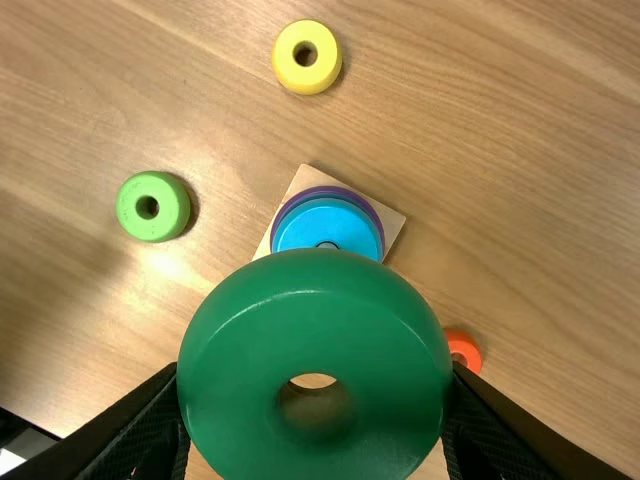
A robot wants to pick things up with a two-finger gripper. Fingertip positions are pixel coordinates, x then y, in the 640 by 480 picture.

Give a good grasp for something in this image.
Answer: [[150, 157], [166, 254]]

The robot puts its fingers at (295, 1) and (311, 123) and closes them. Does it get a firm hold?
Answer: Yes

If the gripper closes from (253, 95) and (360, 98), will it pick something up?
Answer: No

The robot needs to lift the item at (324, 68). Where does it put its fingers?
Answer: [[260, 73], [354, 52]]

